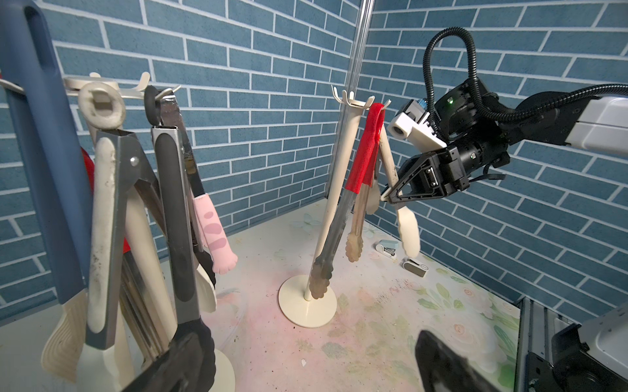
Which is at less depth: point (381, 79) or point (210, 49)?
Point (210, 49).
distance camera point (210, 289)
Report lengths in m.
0.247 m.
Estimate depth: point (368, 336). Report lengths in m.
0.471 m.
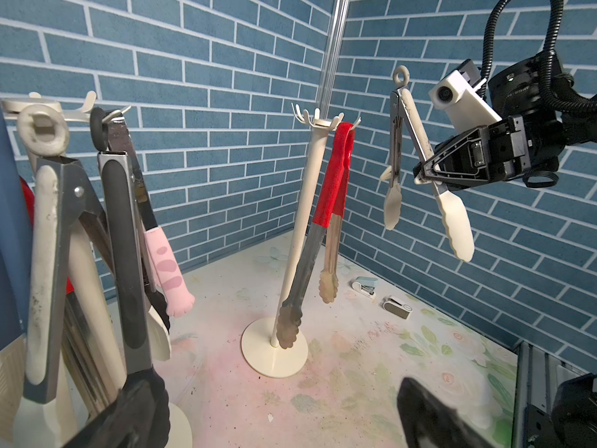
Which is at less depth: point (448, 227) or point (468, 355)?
Point (448, 227).
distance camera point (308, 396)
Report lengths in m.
0.433 m.
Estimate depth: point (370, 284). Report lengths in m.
0.735 m.
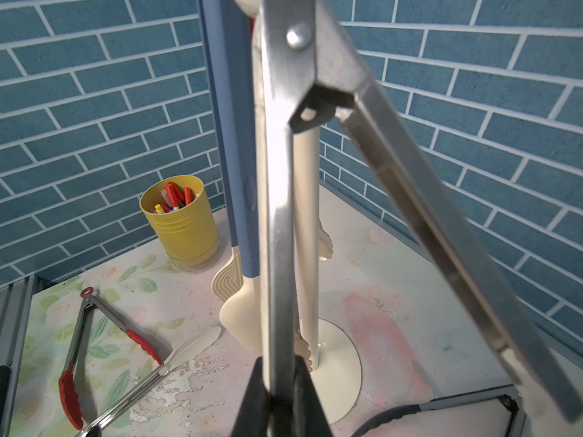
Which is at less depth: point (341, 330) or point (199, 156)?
Point (341, 330).
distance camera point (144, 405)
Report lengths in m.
0.337 m.
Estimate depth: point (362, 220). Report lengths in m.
0.609 m.
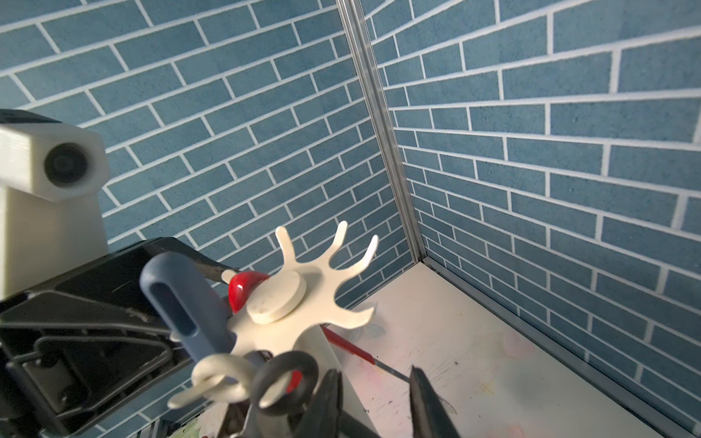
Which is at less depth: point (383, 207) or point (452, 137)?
Point (452, 137).
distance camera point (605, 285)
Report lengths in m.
0.335 m.
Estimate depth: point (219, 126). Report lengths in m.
0.524 m.
